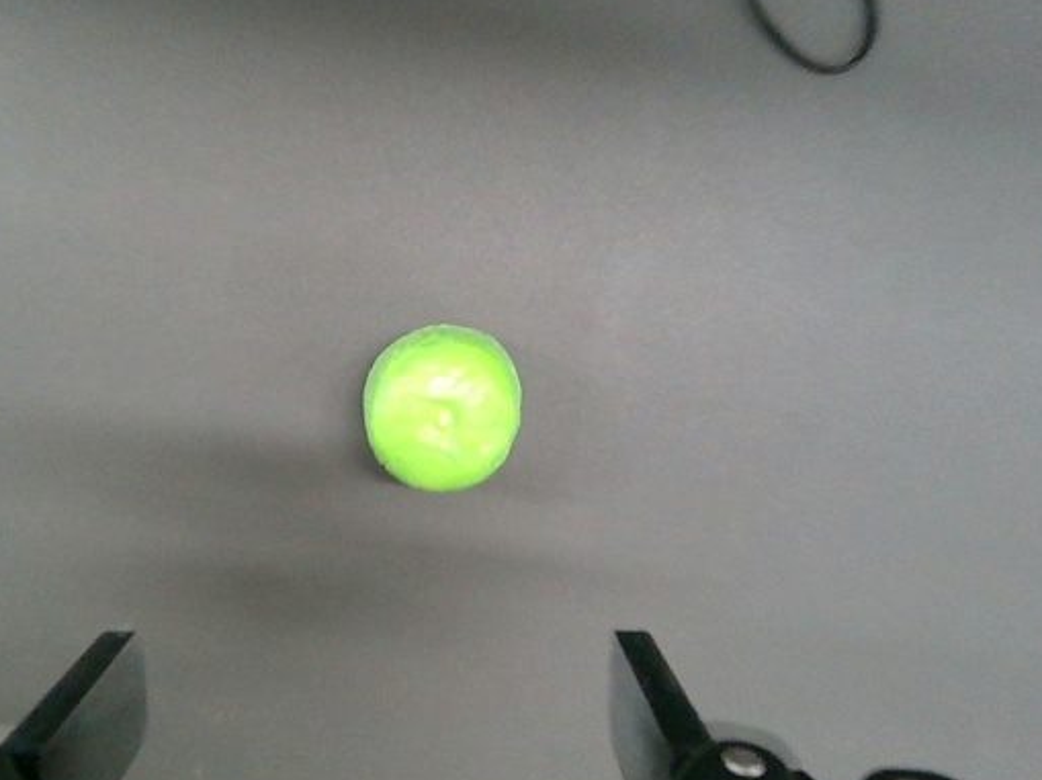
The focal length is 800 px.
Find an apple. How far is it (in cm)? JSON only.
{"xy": [445, 410], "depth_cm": 32.4}
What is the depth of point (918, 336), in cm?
38.6
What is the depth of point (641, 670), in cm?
13.1
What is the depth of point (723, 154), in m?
0.380
